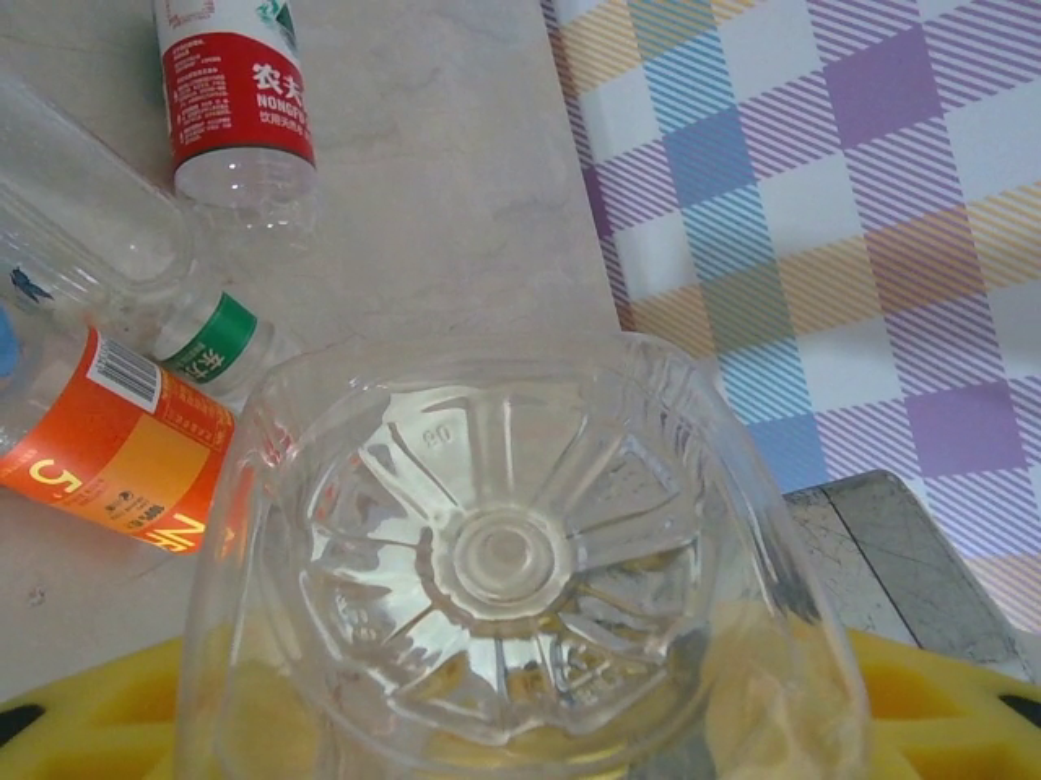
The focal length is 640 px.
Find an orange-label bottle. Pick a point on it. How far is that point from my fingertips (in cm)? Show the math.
Where the fingertips would meet: at (516, 633), depth ≈ 9.3 cm
Orange-label bottle: at (127, 447), depth ≈ 20.6 cm
Forward = object depth - fingertip depth = 20.6 - 9.3 = 11.3 cm
Right of the fingertips ≈ -12.6 cm
Down from the fingertips ≈ -1.7 cm
Total distance = sqrt(forward^2 + right^2 + down^2) = sqrt(11.3^2 + (-12.6)^2 + (-1.7)^2) = 17.0 cm
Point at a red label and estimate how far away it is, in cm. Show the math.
Pixel: (233, 90)
Edges: (168, 99), (302, 97)
Apparent size = sqrt((302 - 168)^2 + (99 - 97)^2) = 134 px
True size ≈ 5.6 cm
Distance from the camera = focal length * true size / apparent size = 640 * 5.6 / 134 = 26.7 cm
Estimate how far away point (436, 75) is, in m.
0.511
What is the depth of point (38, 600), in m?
0.227
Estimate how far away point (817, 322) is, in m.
0.689
